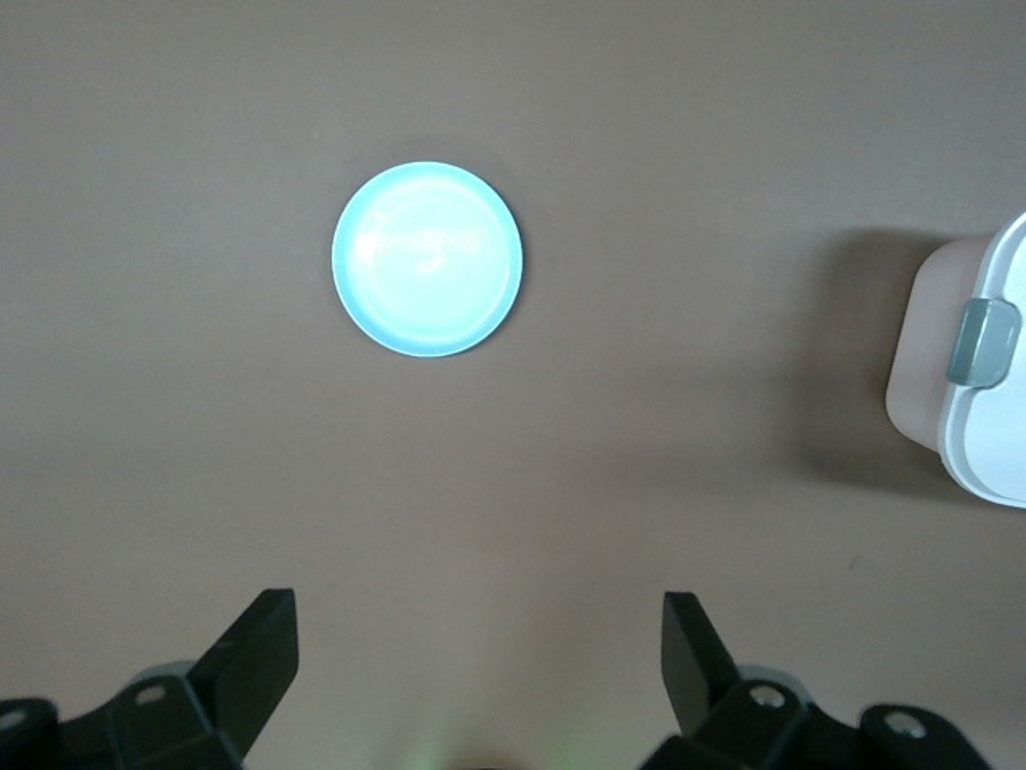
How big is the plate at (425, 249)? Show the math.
Physical span ≈ 18.5 cm
Edges: (427, 162), (427, 356)
Span in pixels = 356 − 162 = 194 px
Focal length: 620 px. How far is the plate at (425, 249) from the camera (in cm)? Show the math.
Depth = focal length × physical span ÷ span in pixels = 620 × 18.5 ÷ 194 = 59.1 cm
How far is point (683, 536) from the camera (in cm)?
65.2
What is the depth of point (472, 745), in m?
0.701
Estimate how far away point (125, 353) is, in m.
0.640
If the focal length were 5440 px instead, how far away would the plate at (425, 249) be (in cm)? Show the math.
Depth = focal length × physical span ÷ span in pixels = 5440 × 18.5 ÷ 194 = 518.8 cm
